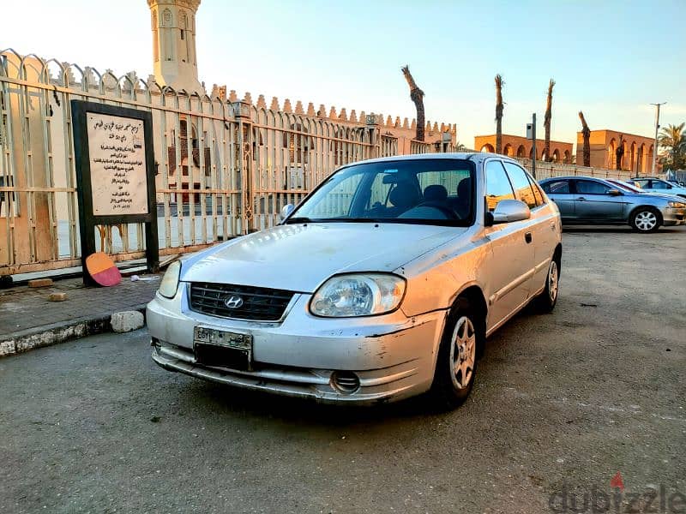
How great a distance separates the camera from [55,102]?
248 inches

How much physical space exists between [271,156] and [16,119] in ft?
14.1

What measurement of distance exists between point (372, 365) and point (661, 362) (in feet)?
8.50

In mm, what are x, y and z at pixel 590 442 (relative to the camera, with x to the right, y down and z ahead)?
(1250, 938, 2684)

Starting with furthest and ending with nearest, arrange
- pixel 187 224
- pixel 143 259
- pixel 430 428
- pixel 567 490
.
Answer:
pixel 187 224
pixel 143 259
pixel 430 428
pixel 567 490

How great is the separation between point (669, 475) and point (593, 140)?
2646 inches

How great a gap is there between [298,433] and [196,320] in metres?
0.81

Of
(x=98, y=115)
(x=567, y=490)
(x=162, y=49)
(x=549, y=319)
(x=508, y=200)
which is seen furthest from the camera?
(x=162, y=49)

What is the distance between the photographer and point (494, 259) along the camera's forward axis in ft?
11.9

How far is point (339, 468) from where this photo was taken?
97.2 inches

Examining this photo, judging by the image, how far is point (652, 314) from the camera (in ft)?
17.5

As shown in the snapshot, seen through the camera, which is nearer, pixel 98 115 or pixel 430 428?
pixel 430 428

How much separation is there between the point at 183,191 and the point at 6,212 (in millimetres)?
2422

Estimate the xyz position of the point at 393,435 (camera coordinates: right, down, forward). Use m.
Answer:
(0.26, 0.94, 2.79)

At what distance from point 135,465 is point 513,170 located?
3.88 m

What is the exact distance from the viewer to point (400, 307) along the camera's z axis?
8.59ft

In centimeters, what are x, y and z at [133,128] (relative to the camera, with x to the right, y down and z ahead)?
(-263, -162, 666)

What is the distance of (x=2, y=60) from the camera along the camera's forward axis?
18.9ft

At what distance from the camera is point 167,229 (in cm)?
761

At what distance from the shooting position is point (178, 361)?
302 cm

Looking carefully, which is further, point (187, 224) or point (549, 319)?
point (187, 224)

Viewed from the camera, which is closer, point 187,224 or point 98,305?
point 98,305

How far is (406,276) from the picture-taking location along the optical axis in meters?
2.68
